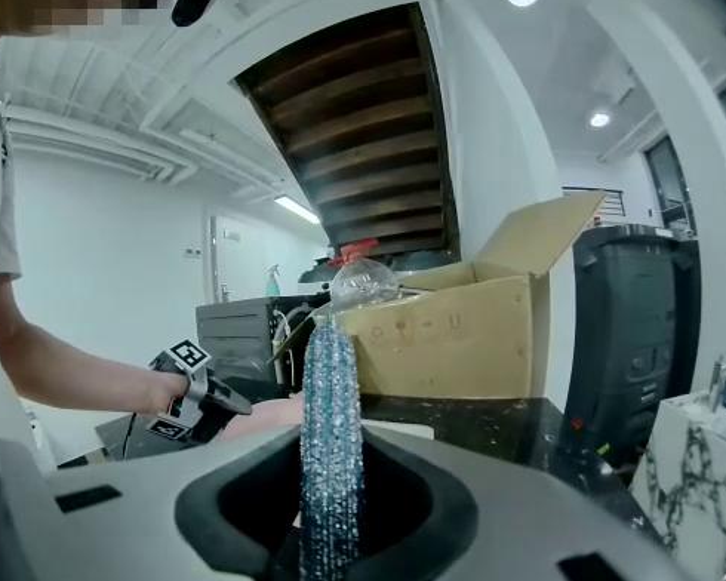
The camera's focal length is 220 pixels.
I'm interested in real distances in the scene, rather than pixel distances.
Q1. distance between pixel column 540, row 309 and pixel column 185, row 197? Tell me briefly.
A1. Roughly 3.08m.

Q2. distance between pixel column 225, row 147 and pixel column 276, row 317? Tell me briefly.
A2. Roughly 1.90m.

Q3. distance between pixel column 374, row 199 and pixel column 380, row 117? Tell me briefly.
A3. Roughly 0.79m.

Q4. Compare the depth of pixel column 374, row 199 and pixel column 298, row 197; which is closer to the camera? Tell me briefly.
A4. The nearer one is pixel column 374, row 199.

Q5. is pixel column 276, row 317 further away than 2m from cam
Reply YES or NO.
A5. NO

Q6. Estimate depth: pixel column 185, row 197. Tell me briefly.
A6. Somewhere near 2.03m.

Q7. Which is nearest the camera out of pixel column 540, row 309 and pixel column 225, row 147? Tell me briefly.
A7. I'd say pixel column 540, row 309.

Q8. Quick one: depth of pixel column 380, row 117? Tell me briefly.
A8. Looks like 1.48m.

